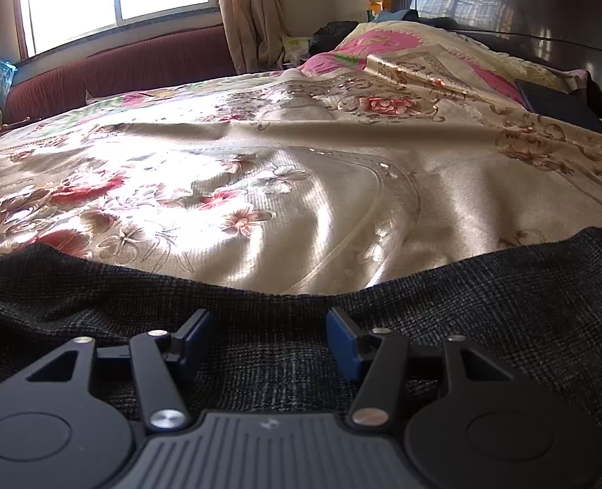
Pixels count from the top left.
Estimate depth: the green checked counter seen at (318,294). No green checked counter in view.
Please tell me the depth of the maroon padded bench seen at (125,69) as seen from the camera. About 66.6 inches.
